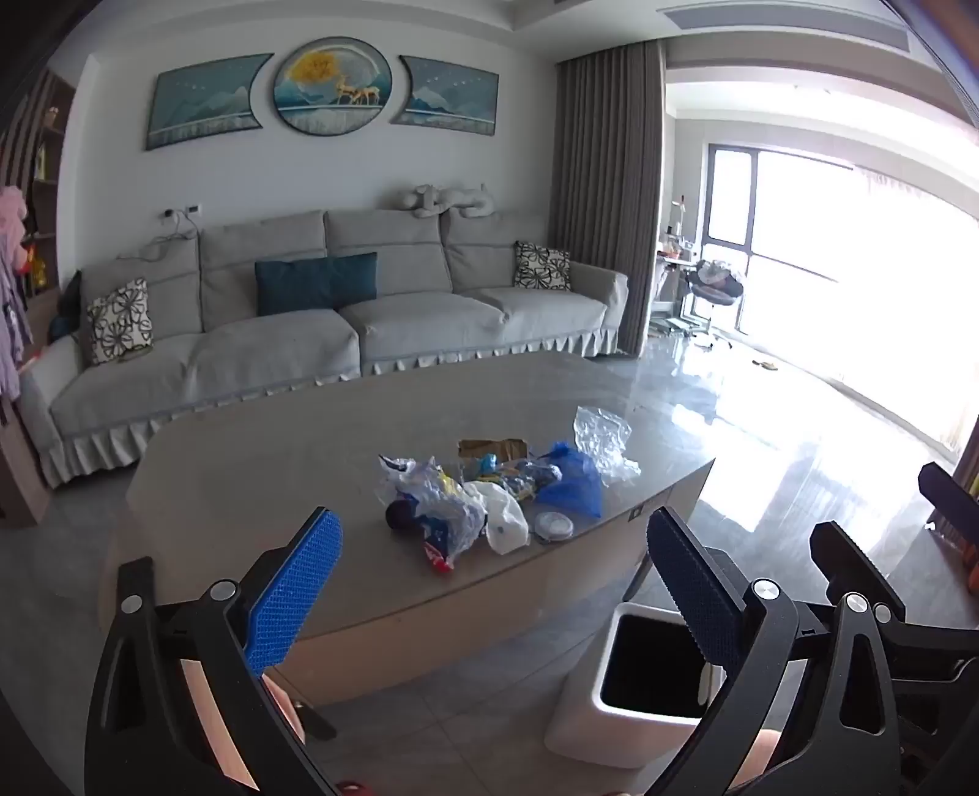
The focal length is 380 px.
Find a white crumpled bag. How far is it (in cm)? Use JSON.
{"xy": [504, 518], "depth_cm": 48.3}
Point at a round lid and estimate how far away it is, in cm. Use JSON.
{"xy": [554, 526], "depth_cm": 50.6}
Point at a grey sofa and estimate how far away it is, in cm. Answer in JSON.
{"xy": [343, 330], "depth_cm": 145.5}
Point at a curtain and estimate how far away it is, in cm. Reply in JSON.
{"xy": [605, 202], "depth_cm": 230.5}
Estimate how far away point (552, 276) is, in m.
2.323
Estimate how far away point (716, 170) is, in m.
3.019
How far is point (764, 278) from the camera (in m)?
3.025
